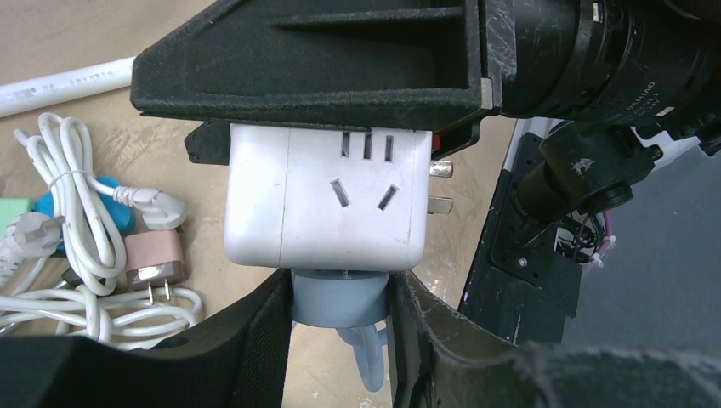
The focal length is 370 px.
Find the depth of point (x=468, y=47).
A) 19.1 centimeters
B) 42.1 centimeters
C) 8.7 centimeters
C)
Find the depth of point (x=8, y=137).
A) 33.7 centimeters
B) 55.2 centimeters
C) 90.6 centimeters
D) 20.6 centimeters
A)
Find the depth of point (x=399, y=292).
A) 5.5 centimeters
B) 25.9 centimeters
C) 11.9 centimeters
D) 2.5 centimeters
C)
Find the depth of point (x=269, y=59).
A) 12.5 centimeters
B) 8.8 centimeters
B)
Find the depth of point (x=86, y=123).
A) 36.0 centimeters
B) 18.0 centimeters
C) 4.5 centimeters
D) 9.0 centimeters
A)
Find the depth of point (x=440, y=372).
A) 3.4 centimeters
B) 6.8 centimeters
B)
